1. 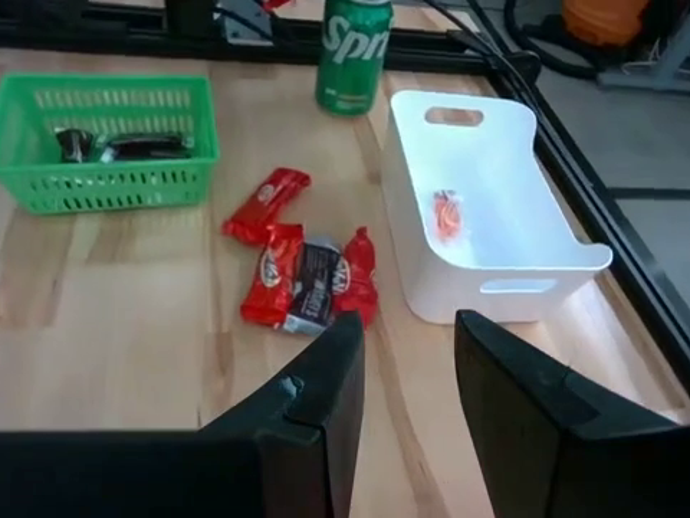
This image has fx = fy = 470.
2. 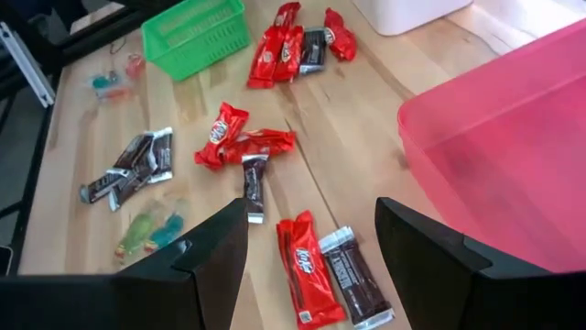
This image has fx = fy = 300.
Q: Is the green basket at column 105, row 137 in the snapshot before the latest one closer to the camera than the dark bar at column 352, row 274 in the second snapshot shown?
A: No
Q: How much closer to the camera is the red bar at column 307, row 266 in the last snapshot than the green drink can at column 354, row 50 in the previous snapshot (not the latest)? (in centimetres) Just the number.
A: 19.2
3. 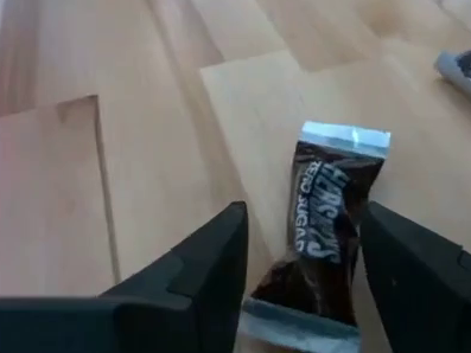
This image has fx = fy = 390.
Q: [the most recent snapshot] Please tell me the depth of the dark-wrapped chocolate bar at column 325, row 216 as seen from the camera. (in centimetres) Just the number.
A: 10.9
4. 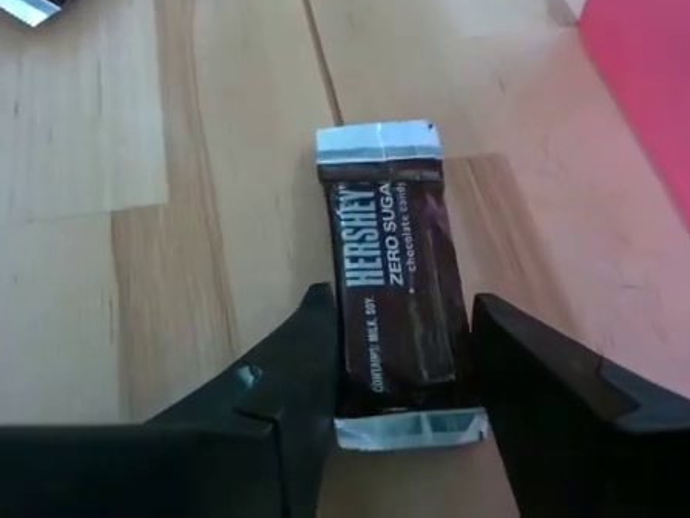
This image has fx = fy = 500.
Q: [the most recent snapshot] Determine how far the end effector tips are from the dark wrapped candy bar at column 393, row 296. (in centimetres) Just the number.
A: 0.9
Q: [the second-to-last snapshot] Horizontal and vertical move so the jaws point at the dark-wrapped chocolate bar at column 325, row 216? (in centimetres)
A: right: 0.6, then up: 0.1
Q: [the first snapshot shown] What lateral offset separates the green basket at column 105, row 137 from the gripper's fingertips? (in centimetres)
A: left: 24.2
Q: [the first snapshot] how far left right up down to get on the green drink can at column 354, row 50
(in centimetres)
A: left: 3.0, then up: 8.0
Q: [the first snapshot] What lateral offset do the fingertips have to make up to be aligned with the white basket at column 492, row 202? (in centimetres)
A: right: 10.2
